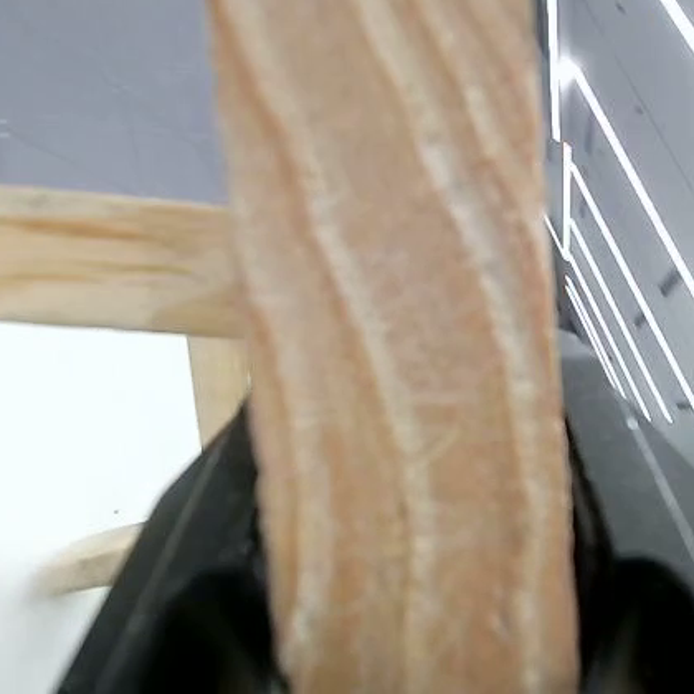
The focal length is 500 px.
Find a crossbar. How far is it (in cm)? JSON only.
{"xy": [30, 256], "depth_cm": 9.2}
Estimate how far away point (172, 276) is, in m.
0.093
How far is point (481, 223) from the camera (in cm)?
5.9
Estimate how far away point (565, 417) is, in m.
0.064
